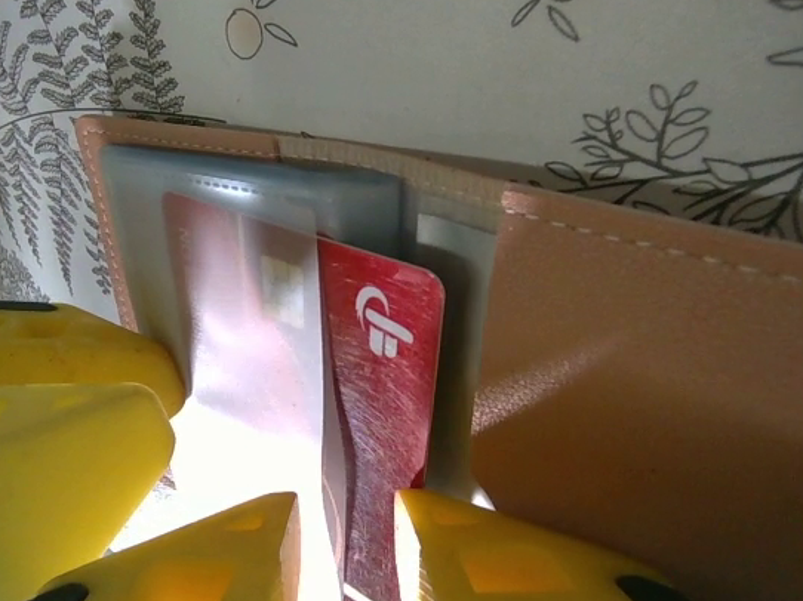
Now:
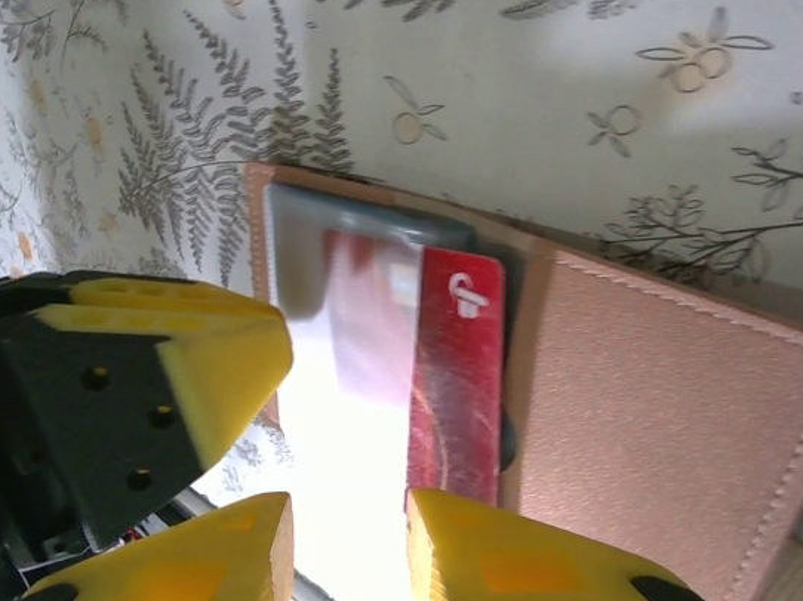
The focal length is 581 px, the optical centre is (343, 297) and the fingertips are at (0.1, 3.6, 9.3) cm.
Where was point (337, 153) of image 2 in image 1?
[161, 84]
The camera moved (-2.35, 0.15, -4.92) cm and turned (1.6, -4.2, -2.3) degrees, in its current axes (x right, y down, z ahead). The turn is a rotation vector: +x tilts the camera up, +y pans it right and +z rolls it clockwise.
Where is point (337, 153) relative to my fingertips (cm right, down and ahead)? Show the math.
Same point in image 1: (161, 84)
Lens distortion: small
Corrected for the turn = (161, 84) rotated by (-1.6, 4.2, 2.3) degrees = (216, 100)
Parallax in x = 216 - 337 = -121 px
Pixels from centre = 216 - 343 = -127 px
Depth = (focal length * move right - pixels from centre * move ahead) / parallax = (581 * (-2.35) - (-127) * (-4.92)) / (-121) = (-1365.35 - 624.84) / (-121) = -1990.19 / (-121) = 16.4 cm
Right of the camera = (x - centre x) * depth / focal length = (337 - 343) * 16.4 / 581 = -0.2 cm
Down from the camera = (y - centre y) * depth / focal length = (153 - 297) * 16.4 / 581 = -4.1 cm
From the fingertips = (right, down, depth) - fingertips = (-0.2, -4.1, 16.4) - (0.1, 3.6, 9.3) = (-0.3, -7.7, 7.1) cm
Would the fingertips close on that exact spot? no
